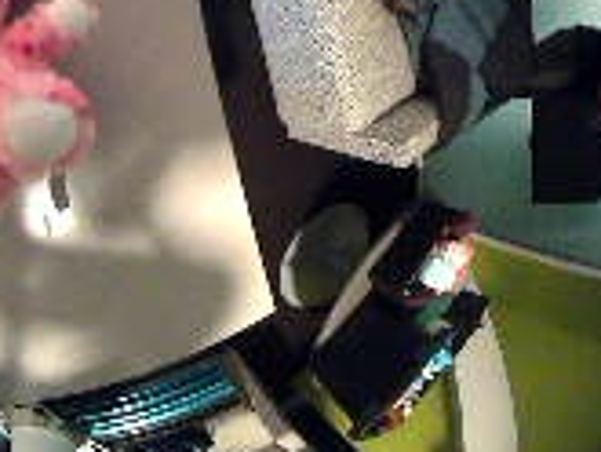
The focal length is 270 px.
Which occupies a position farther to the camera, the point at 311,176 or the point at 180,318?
the point at 311,176

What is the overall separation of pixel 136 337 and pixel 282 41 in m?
0.844

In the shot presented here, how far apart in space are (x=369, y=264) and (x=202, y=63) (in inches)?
35.20

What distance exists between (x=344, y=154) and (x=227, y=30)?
84.5cm

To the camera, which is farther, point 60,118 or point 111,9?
point 111,9

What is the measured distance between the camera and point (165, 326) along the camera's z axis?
0.233m

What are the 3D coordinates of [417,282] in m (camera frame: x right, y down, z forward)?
(0.363, 0.195, 0.879)

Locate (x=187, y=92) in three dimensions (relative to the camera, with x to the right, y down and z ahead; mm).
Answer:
(-77, -87, 158)

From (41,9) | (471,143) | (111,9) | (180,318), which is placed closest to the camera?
(41,9)

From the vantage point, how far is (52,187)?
0.434 ft

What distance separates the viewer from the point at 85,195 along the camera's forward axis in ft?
0.486

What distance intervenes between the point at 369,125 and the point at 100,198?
2.449 feet

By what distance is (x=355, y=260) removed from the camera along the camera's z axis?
1775mm

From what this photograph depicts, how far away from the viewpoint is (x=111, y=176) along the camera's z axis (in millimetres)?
153

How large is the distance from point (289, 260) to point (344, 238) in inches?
14.64

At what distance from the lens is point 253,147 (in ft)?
3.403

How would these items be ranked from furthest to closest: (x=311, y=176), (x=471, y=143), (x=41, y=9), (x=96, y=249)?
(x=471, y=143) > (x=311, y=176) > (x=96, y=249) > (x=41, y=9)

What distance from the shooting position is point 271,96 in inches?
38.98

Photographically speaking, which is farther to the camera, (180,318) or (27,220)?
(180,318)

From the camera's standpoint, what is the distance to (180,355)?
259 millimetres

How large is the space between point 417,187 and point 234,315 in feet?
6.588

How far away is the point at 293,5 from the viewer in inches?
23.16

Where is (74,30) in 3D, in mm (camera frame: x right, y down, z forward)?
(-105, -80, 74)
